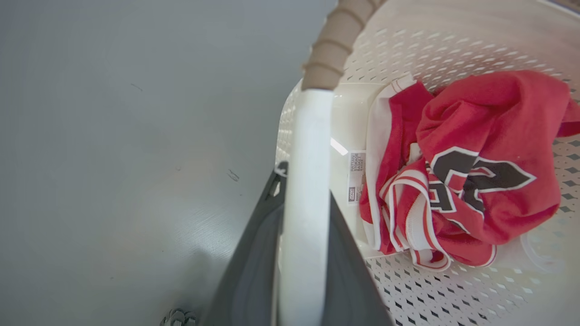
1. Depth of the jersey located at <476, 135> from the viewer, in centimetres? Round it.
About 13 centimetres.
2. So how far away from us is the spot at <55, 238> in this picture, in centimetres? Round it.
Maybe 18 centimetres.
3. The spot at <273, 109> closer than 10 centimetres to the lens? True or false?
False.
4. What is the Euclidean distance between the jersey located at <476, 135> and the spot at <351, 102>, in centimetres? Round it.
Just about 9 centimetres.
